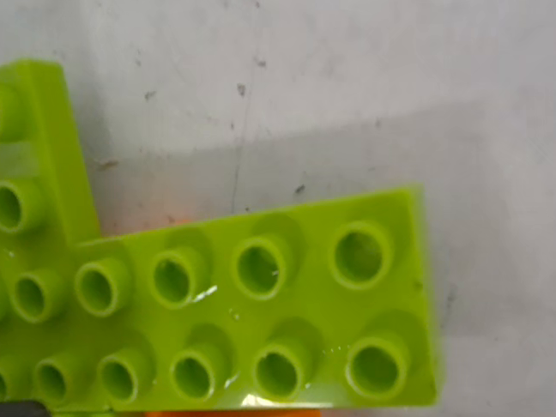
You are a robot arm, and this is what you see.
The photo places the spot at x=449, y=365 at a depth of 10.3 centimeters.
Measured from the camera, the spot at x=494, y=262 is 9.8 centimeters away.
Looking through the camera, the spot at x=537, y=5 is about 9.2 centimeters away.
